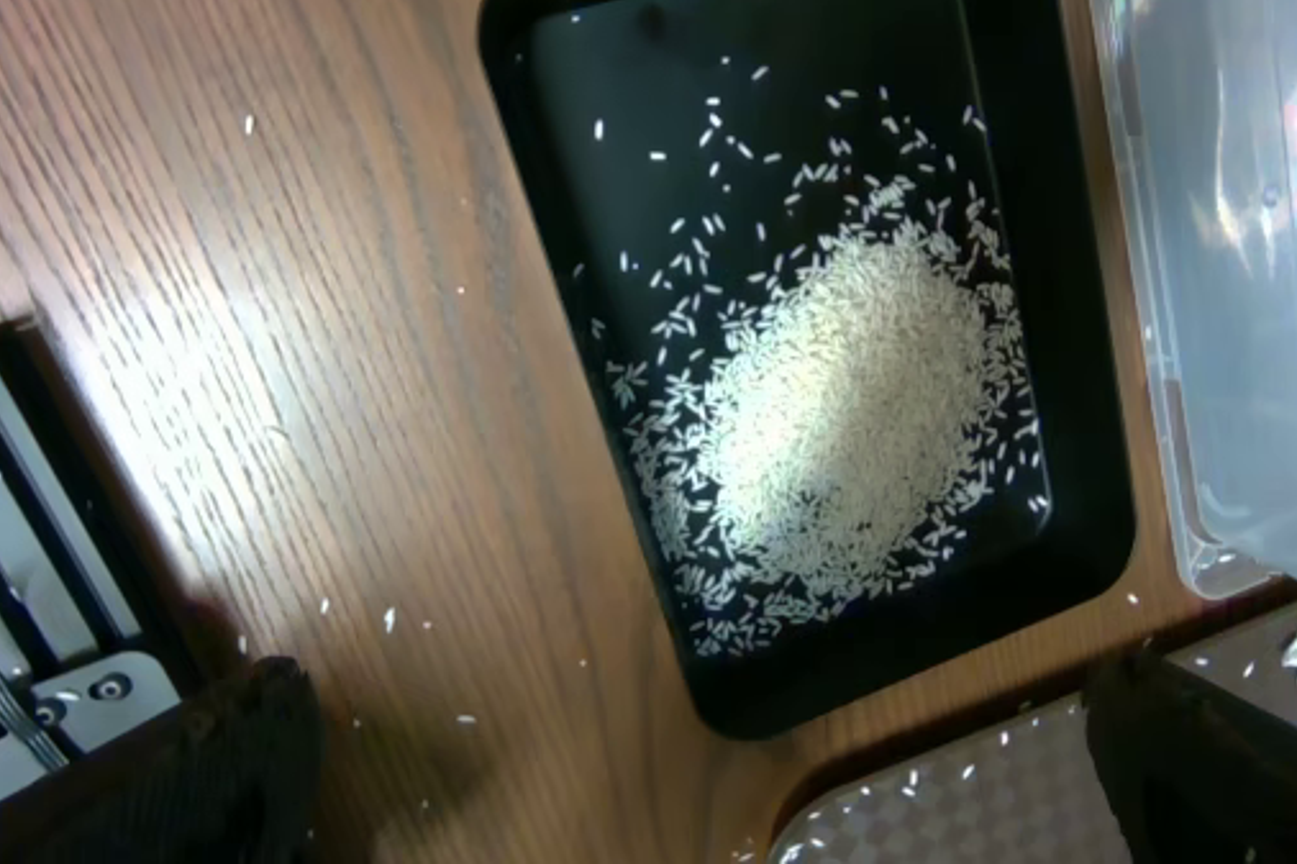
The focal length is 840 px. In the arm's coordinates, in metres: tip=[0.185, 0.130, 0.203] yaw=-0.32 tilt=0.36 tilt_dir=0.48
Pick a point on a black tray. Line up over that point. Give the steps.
Black tray: pixel (619, 19)
Going straight down, the gripper lands at: (540, 382)
Error right in the image ≈ 0.028 m
Error up in the image ≈ 0.123 m
Image right, in the arm's axes = (cos(yaw), sin(yaw)) = (cos(-0.32), sin(-0.32)) = (0.949, -0.315)
Image up, in the arm's axes = (-sin(yaw), cos(yaw)) = (0.315, 0.949)
Move = error right × image right + error up × image up = 0.028 × (0.949, -0.315) + 0.123 × (0.315, 0.949) = (0.065, 0.108) m
New position = tip + move = (0.185, 0.130) + (0.065, 0.108) = (0.250, 0.238) m
Length of the move = √(0.065² + 0.108²) = 0.126 m
Lined up before the move (within 0.02 m)? 0.126 ≥ 0.02, so no
